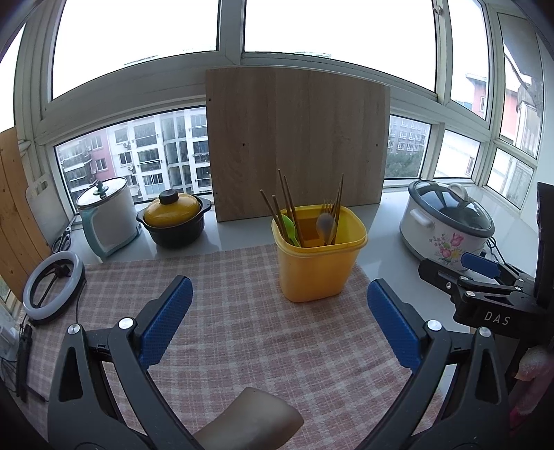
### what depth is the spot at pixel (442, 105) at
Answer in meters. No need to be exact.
~0.62 m

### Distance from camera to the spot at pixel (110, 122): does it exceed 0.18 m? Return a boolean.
true

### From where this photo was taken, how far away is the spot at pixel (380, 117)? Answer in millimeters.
~565 mm

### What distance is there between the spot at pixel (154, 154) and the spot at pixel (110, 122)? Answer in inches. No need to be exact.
~7 in

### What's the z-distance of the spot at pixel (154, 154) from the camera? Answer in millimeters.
~565 mm

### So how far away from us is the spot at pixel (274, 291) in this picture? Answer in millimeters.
~391 mm

